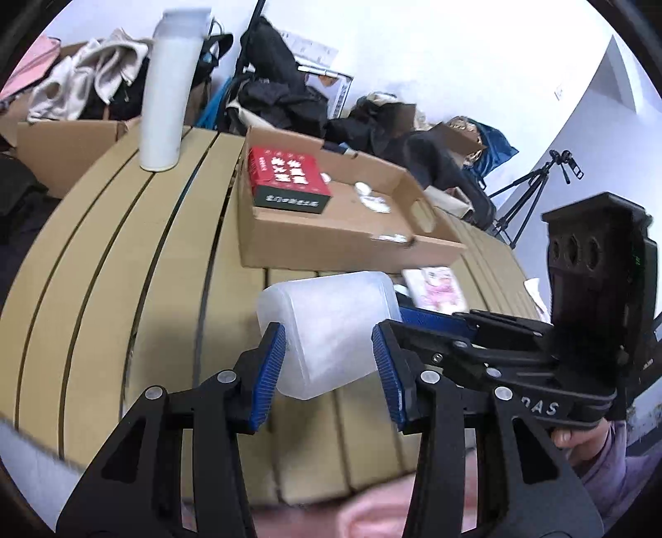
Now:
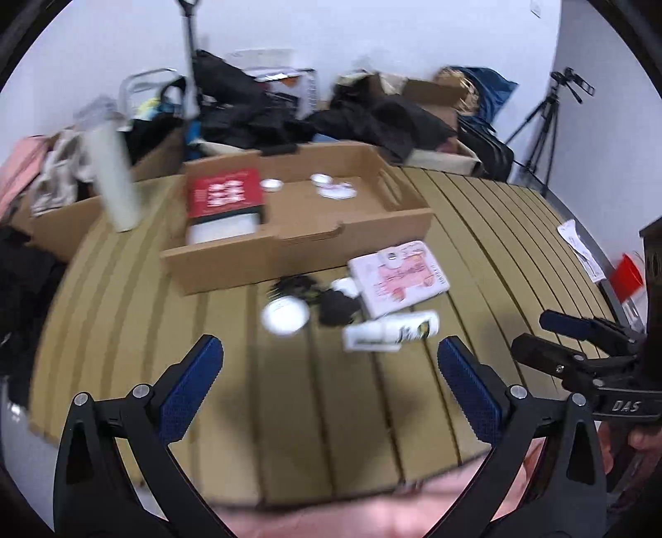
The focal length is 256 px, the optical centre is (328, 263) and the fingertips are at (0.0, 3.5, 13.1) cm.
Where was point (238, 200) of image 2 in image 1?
[303, 183]
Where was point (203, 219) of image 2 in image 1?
[270, 190]
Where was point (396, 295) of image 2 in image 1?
[435, 307]
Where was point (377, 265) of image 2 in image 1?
[423, 280]
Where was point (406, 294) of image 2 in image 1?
[441, 308]
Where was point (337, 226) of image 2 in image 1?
[407, 238]
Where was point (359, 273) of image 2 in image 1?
[412, 283]
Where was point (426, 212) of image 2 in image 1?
[462, 247]
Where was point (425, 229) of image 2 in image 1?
[453, 260]
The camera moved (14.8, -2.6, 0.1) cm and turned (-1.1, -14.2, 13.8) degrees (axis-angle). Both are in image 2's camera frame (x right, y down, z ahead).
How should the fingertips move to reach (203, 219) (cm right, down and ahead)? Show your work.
In image 1: (270, 190)
Lens distortion: too large to triangulate
Estimated depth: about 30.2 cm
Right of the camera: about -16.3 cm
Down from the camera: about -5.9 cm
From the fingertips = (right, down, depth) - fingertips = (-16.3, -5.9, 30.2) - (0.0, 3.5, 13.1) = (-16.3, -9.4, 17.1) cm
Would the fingertips close on that exact spot? no
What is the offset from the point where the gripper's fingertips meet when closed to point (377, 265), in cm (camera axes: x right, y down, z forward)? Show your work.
In image 1: (423, 280)
Lens distortion: small
With the camera's turn undone = (423, 280) rotated by (1.1, 14.2, -13.8) degrees = (505, 242)
Parallax in x = 505 - 377 = 128 px
Pixels from centre = 505 - 328 = 177 px
Depth = (focal length * move right - pixels from centre * move ahead) / parallax = (256 * 14.8 - 177 * 0.1) / 128 = (3788.8 - 17.7) / 128 = 3771.1 / 128 = 29.5 cm
Right of the camera = (x - centre x) * depth / focal length = (377 - 328) * 29.5 / 256 = 5.6 cm
Down from the camera = (y - centre y) * depth / focal length = (265 - 263) * 29.5 / 256 = 0.2 cm
From the fingertips = (right, down, depth) - fingertips = (5.6, 0.2, 29.5) - (0.0, 3.5, 13.1) = (5.6, -3.3, 16.4) cm
Would the fingertips close on that exact spot? no
